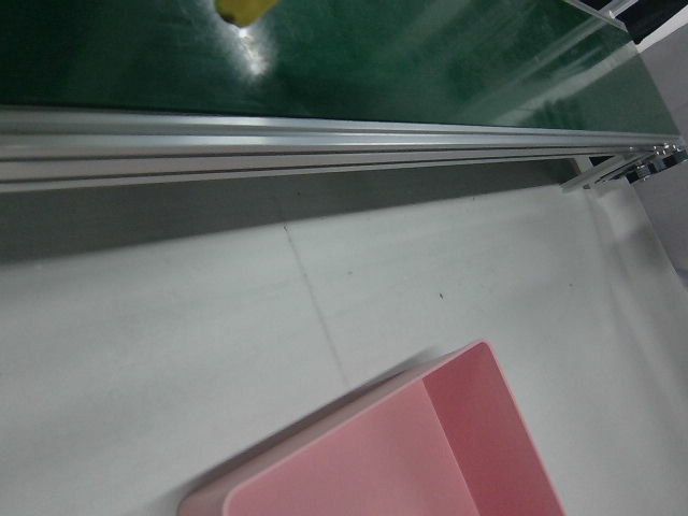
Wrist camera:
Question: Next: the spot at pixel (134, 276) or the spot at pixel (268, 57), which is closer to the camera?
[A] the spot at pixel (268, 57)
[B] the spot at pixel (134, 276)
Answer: A

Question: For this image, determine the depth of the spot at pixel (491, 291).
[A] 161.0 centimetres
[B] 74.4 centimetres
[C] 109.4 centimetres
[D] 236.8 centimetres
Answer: B

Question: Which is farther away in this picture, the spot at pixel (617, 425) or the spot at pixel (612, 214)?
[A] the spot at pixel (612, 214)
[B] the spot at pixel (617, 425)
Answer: A

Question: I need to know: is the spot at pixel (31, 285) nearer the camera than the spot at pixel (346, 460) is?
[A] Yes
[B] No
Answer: A

